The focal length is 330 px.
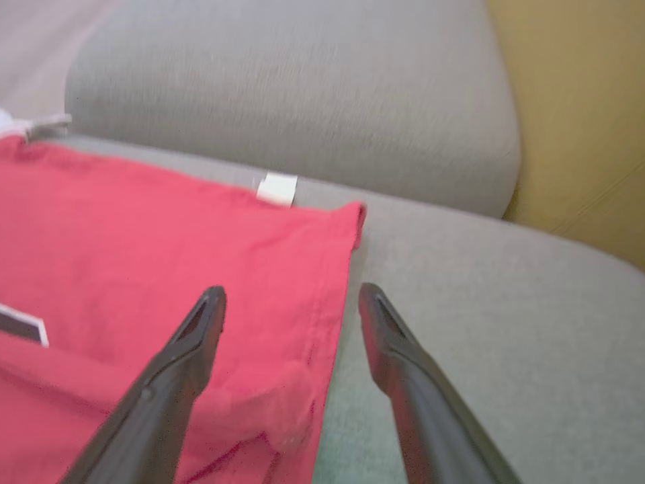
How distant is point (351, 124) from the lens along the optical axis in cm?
37.7

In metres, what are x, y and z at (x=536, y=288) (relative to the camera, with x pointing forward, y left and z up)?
(0.257, -0.157, -0.035)

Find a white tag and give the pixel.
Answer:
(277,187)

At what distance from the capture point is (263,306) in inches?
7.63

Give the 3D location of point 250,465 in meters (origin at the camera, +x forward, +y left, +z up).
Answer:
(0.137, 0.032, -0.100)

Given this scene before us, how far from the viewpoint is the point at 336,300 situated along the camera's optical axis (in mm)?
198

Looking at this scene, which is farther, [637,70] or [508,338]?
[637,70]

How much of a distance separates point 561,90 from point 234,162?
379 millimetres

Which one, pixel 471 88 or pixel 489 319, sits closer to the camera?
pixel 489 319

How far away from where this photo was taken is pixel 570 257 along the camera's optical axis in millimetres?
304

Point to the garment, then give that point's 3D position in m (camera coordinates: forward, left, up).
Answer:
(91, 269), at (0.192, 0.145, -0.017)

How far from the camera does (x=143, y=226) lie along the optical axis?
0.735ft

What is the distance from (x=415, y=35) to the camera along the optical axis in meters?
0.530

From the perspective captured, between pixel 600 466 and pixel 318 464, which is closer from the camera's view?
pixel 318 464

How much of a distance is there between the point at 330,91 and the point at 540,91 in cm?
26.7

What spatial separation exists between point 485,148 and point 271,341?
35.1 centimetres

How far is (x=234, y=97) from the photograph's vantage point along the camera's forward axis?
0.377m

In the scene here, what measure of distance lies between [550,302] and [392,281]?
120 mm

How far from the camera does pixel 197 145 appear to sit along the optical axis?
14.30 inches
